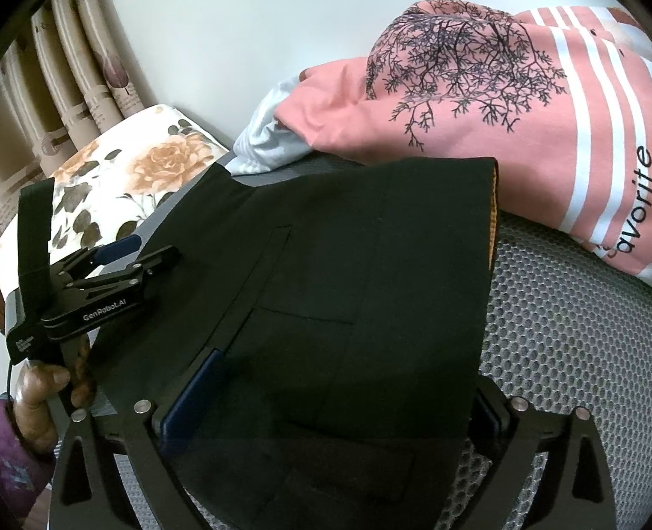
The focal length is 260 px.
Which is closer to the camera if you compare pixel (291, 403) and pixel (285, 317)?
The nearer one is pixel (291, 403).
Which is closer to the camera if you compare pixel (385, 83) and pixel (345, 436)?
The nearer one is pixel (345, 436).
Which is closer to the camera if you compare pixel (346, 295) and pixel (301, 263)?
The nearer one is pixel (346, 295).
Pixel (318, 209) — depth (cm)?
Estimated at 15.2 centimetres.
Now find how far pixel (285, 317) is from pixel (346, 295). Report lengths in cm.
Roughly 3.1 centimetres.
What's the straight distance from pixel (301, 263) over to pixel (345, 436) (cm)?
Roughly 8.6 centimetres.
